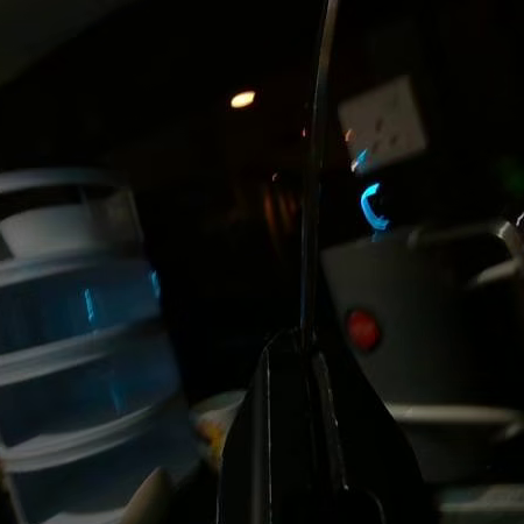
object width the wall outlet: 81 mm
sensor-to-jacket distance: Not in this picture
